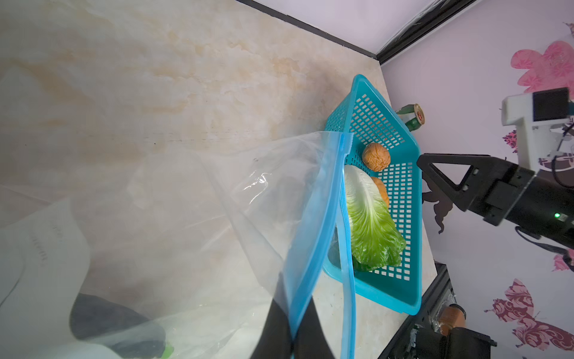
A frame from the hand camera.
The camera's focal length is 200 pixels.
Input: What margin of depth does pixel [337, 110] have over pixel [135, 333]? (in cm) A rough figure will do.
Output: Taking pixel [135, 333] as the reference, pixel [337, 110] is farther away by 20 cm.
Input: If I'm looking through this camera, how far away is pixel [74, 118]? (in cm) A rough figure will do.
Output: Pixel [74, 118] appears at a camera distance of 21 cm.
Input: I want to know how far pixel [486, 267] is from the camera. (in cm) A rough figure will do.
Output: The depth at pixel [486, 267] is 60 cm.
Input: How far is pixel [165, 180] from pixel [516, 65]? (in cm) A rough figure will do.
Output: In the real scene, pixel [165, 180] and pixel [516, 65] are separated by 83 cm, point to point.
